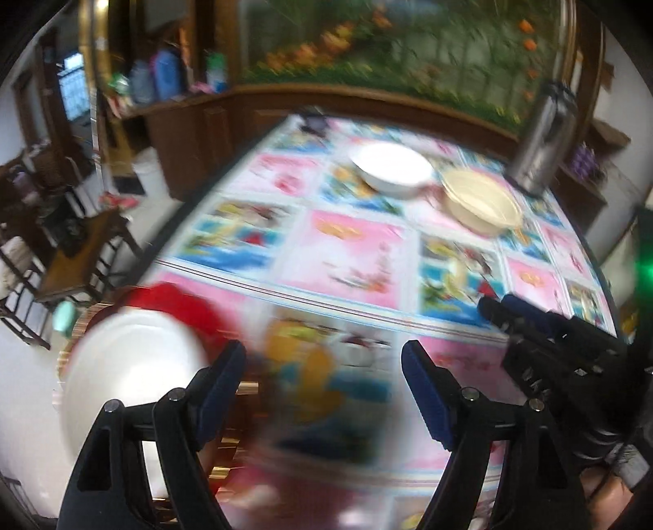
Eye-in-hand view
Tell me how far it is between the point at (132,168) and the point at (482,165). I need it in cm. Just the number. 215.5
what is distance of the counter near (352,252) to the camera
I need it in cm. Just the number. 28.5
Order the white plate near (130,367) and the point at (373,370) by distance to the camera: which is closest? white plate near (130,367)
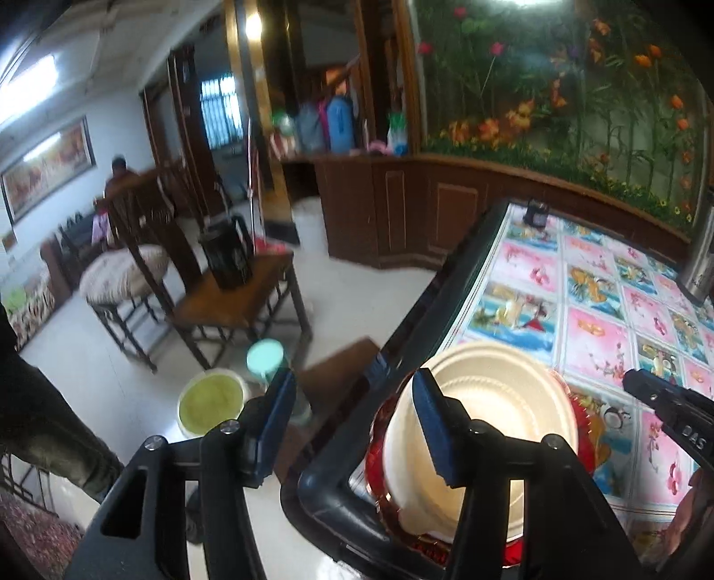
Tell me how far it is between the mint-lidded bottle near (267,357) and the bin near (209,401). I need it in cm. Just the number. 46.4
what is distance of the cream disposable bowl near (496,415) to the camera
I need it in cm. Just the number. 18.9
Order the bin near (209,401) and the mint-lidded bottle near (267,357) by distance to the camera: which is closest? mint-lidded bottle
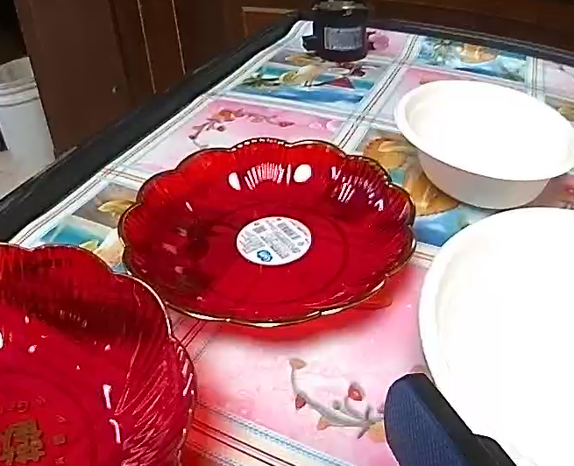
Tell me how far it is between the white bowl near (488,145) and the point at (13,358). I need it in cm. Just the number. 34.4
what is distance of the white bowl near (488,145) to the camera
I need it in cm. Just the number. 38.0
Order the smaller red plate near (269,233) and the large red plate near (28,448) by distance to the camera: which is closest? large red plate
